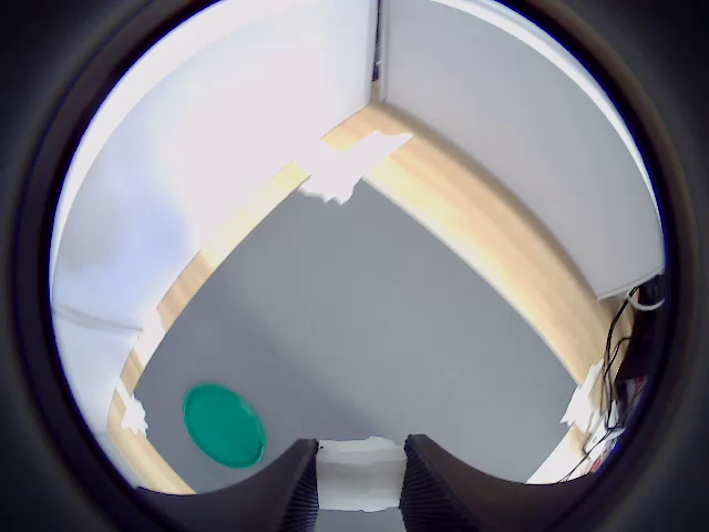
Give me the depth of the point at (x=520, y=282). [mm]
246 mm.
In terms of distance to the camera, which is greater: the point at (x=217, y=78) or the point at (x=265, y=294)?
The point at (x=265, y=294).
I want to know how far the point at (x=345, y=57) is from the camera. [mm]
196 mm.
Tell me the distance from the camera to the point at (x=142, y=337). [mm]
234 mm.
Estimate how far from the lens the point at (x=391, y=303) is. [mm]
242 mm.
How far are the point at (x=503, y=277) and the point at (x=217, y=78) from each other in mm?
276 mm.
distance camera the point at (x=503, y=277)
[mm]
247 mm.
